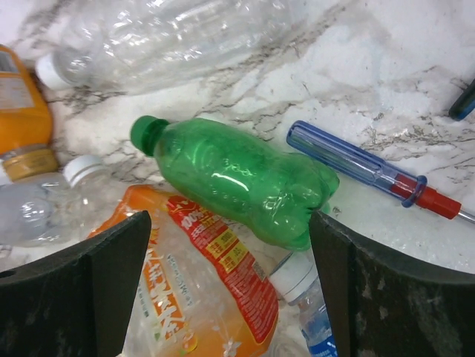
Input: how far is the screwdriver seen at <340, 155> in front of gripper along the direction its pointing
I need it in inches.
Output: 2.3in from the fingertips.
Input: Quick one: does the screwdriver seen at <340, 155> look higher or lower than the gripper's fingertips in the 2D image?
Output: In the 2D image, the screwdriver seen at <340, 155> appears higher than the gripper's fingertips.
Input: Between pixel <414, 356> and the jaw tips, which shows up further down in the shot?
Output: In the shot, pixel <414, 356> appears further down.
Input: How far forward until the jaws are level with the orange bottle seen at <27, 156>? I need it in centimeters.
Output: Something like 10.0cm.
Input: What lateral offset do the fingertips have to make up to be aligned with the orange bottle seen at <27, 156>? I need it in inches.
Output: Close to 7.1in left.
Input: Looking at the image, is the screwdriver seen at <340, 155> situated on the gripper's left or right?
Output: From what I can see, right.
